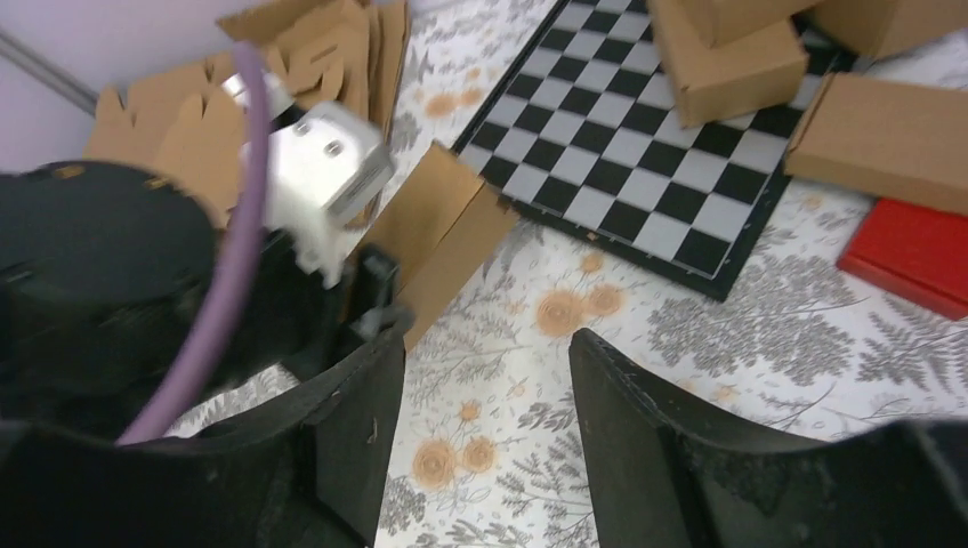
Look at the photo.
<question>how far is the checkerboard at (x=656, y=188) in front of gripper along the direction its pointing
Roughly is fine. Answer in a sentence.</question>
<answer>Depth-wise, along the approach, the checkerboard at (x=656, y=188) lies in front of the fingers by 26 cm.</answer>
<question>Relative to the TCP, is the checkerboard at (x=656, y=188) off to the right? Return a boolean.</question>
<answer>true</answer>
